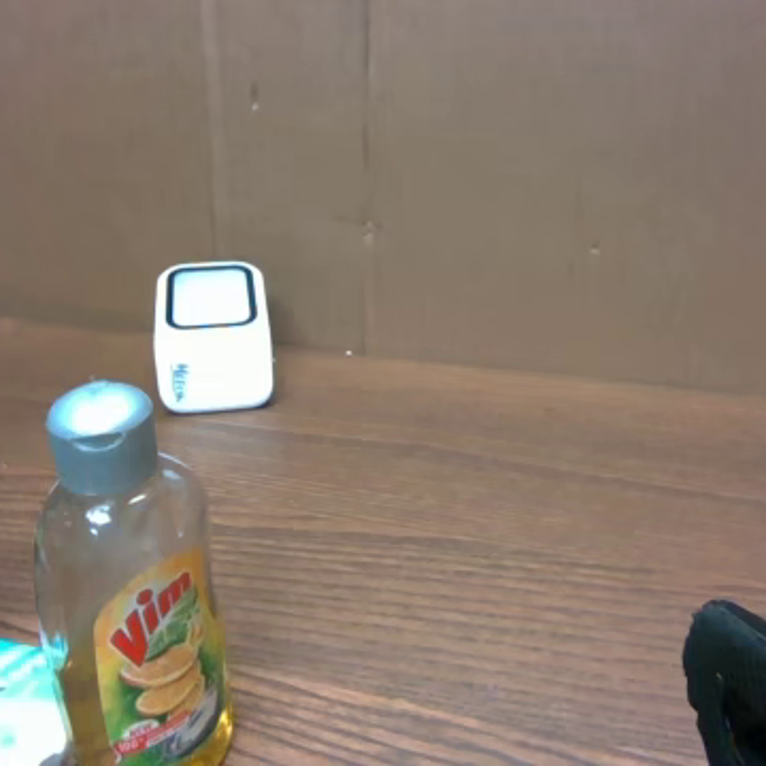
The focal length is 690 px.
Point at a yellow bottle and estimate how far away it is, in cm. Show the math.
Location: (132, 635)
Opposite edges: (37, 585), (209, 566)
Span in pixels = sqrt((209 - 37)^2 + (585 - 566)^2) = 173 px
Physical span: about 5.6 cm
Distance from the camera = focal length * physical span / span in pixels = 690 * 5.6 / 173 = 22.3 cm
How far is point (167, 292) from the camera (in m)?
0.574
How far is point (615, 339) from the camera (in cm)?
59.0
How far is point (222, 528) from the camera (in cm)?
41.8
